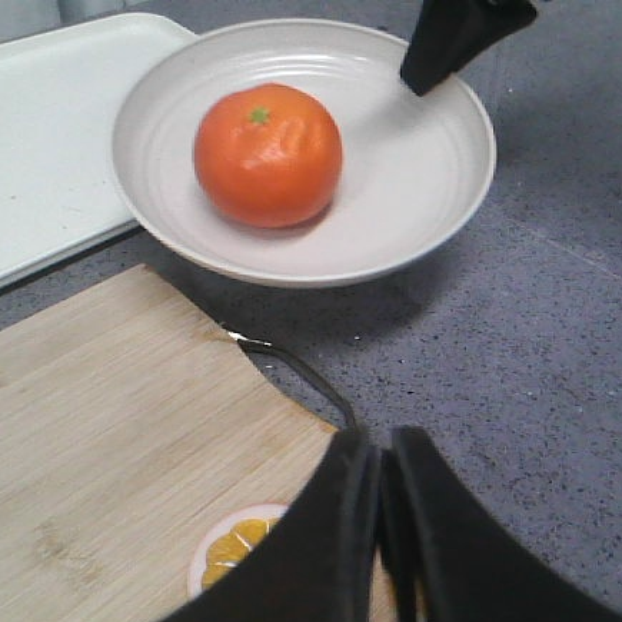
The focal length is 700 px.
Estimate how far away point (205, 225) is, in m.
0.360
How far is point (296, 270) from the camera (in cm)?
34.5
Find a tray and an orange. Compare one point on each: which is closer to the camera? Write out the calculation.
Tray: at (5, 158), depth ≈ 47.3 cm
Orange: at (269, 153), depth ≈ 32.9 cm
Depths: 32.9 < 47.3
Closer: orange
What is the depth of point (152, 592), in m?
0.263
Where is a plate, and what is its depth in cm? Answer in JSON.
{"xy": [406, 188], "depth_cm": 38.5}
